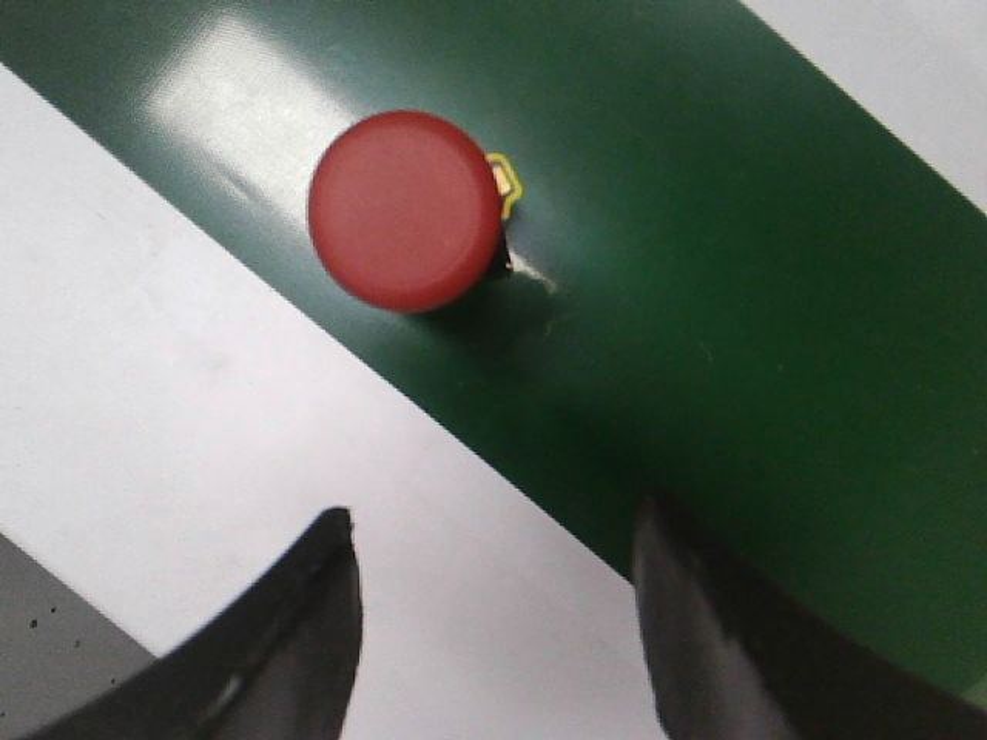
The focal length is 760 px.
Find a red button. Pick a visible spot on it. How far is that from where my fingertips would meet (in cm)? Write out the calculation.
Where the fingertips would meet: at (508, 560), depth ≈ 11.7 cm
Red button: at (403, 199), depth ≈ 15.0 cm
Forward = object depth - fingertip depth = 15.0 - 11.7 = 3.3 cm
Right of the fingertips ≈ -2.0 cm
Down from the fingertips ≈ -6.2 cm
Total distance = sqrt(forward^2 + right^2 + down^2) = sqrt(3.3^2 + (-2.0)^2 + (-6.2)^2) = 7.3 cm
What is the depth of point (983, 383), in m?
0.221
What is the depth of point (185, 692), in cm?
6.9
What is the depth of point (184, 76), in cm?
21.7
